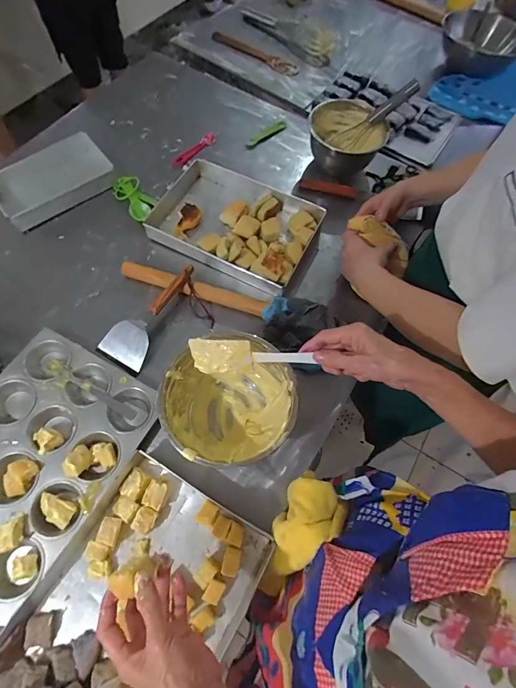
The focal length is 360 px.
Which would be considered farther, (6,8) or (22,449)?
(6,8)

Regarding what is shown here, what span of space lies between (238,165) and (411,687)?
3.089 feet

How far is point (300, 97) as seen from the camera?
980 mm

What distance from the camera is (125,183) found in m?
0.785

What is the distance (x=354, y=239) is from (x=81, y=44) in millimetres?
1653

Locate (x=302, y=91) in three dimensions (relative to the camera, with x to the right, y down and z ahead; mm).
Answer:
(122, -692, 991)

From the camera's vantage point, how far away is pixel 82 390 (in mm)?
587

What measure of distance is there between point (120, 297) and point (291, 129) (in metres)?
0.636

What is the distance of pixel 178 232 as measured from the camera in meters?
0.737

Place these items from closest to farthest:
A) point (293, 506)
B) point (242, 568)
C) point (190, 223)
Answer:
point (293, 506)
point (242, 568)
point (190, 223)

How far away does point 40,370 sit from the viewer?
601 millimetres

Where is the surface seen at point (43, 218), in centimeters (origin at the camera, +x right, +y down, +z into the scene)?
(-43.5, -25.5, 73.3)

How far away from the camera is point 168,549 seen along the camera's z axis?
0.516 meters

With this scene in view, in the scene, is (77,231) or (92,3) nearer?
(77,231)

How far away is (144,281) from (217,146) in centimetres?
41.7

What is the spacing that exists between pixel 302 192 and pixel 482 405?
1.984 feet

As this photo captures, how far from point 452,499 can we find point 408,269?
46.3 centimetres

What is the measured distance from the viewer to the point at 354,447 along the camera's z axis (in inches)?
50.03

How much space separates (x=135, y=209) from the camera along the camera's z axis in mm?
764

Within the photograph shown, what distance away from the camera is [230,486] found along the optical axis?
55.9cm

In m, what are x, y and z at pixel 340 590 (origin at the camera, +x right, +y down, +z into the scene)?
(0.083, 0.246, 0.362)

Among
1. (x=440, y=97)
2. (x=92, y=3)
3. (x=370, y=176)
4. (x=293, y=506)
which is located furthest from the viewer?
(x=92, y=3)

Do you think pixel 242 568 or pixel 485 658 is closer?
pixel 485 658
